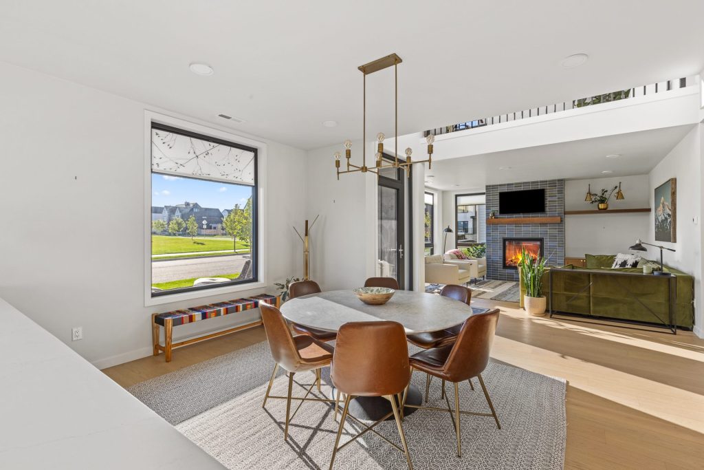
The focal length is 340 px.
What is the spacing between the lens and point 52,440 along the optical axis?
791 millimetres

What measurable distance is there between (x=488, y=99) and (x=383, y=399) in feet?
9.77

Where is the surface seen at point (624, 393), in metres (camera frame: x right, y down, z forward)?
(2.18, 1.27, 2.73)

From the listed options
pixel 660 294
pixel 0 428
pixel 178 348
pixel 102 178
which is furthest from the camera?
pixel 660 294

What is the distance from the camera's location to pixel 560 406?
2518 millimetres

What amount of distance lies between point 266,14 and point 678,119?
15.6 feet

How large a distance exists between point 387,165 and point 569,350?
289 cm

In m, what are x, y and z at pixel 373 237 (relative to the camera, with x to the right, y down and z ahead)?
(0.31, 0.03, 4.89)

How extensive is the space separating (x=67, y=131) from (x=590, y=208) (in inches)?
372

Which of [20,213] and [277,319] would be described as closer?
[277,319]

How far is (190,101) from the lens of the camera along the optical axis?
345cm

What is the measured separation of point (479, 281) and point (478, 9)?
294 inches

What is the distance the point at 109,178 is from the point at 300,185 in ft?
8.40

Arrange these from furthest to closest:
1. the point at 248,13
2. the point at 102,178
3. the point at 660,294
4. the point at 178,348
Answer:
the point at 660,294 → the point at 178,348 → the point at 102,178 → the point at 248,13

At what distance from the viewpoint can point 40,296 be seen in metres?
2.86

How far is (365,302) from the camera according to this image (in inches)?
107

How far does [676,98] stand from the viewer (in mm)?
4000

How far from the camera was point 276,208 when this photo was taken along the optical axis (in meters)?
4.93

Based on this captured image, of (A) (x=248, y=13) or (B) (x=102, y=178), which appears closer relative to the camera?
(A) (x=248, y=13)

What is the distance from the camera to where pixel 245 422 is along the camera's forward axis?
2.31m

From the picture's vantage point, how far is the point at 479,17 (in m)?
2.16

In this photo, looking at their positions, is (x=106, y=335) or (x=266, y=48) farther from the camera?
(x=106, y=335)

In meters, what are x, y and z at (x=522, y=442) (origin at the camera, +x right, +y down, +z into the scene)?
(1.04, 1.26, 2.08)
